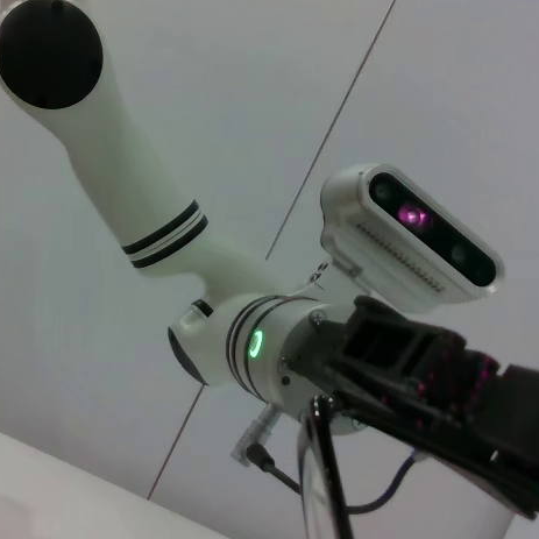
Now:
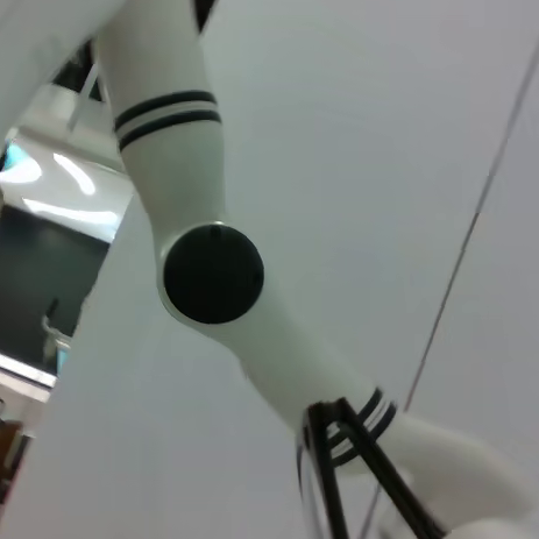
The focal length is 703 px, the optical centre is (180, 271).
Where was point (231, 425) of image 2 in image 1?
[105, 239]
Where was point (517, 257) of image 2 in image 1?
[402, 98]
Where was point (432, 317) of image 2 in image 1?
[313, 149]
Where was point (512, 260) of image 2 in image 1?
[397, 100]
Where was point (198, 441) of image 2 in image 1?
[71, 252]
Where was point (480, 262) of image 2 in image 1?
[366, 99]
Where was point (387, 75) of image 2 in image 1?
out of view
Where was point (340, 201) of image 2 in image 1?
[241, 18]
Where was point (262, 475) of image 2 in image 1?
[131, 289]
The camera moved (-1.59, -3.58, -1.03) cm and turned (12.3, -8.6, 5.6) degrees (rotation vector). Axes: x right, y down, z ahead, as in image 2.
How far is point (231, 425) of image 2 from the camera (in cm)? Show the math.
Match in image 1: (105, 239)
Lens distortion: small
Corrected for the turn = (105, 239) rotated by (-12.3, 8.6, -5.6) degrees = (215, 393)
Disparity in y = 393 - 425 = -32 px
Pixels from centre = 393 - 271 = 122 px
Depth = (focal length * move down - pixels from centre * move ahead) / disparity = (703 * (-3.58) - 122 * (-1.03)) / (-32) = (-2516.74 - (-125.66)) / (-32) = -2391.08 / (-32) = 74.7 cm
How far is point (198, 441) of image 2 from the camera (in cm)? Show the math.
Match in image 1: (71, 252)
Lens distortion: small
Corrected for the turn = (71, 252) rotated by (-12.3, 8.6, -5.6) degrees = (183, 410)
Disparity in y = 410 - 441 = -31 px
Pixels from centre = 410 - 271 = 139 px
Depth = (focal length * move down - pixels from centre * move ahead) / disparity = (703 * (-3.58) - 139 * (-1.03)) / (-31) = (-2516.74 - (-143.17)) / (-31) = -2373.57 / (-31) = 76.6 cm
